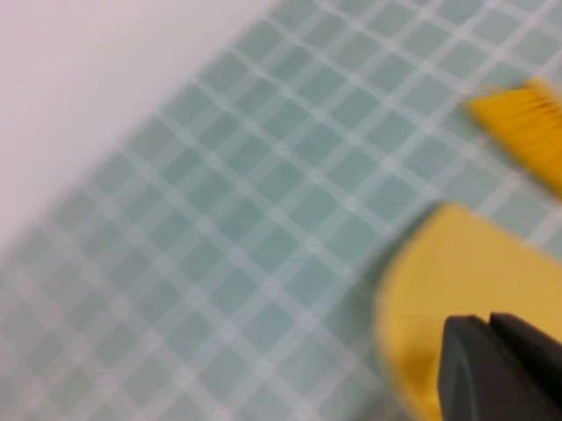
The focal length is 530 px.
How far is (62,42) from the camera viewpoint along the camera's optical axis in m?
0.437

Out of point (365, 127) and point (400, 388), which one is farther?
point (365, 127)

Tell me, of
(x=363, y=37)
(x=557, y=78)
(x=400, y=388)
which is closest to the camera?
(x=400, y=388)

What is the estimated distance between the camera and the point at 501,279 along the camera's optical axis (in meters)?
0.389

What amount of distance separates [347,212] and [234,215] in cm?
10.0

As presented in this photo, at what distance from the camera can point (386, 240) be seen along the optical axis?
1.399 feet

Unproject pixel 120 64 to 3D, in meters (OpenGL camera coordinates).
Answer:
(-0.143, 0.140, -0.486)

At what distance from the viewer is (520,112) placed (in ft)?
1.396

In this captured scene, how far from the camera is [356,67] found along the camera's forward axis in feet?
1.663

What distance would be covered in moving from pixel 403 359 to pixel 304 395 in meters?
0.077

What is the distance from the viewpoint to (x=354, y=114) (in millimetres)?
486

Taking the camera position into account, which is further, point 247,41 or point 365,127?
point 247,41

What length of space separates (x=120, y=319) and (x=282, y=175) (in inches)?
7.39

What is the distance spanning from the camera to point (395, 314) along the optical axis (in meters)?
0.396

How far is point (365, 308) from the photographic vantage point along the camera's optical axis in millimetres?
408

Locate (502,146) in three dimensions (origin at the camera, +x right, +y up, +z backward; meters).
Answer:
(0.183, 0.059, -0.435)

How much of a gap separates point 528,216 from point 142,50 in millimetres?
362

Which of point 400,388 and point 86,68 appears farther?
point 86,68

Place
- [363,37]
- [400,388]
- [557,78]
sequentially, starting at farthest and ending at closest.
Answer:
1. [363,37]
2. [557,78]
3. [400,388]

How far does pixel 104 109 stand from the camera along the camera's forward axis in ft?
1.655

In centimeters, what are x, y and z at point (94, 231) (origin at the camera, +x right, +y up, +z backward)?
(-17.2, -1.3, -49.9)

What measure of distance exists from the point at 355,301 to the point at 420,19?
28.5 cm

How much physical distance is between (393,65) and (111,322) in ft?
1.128
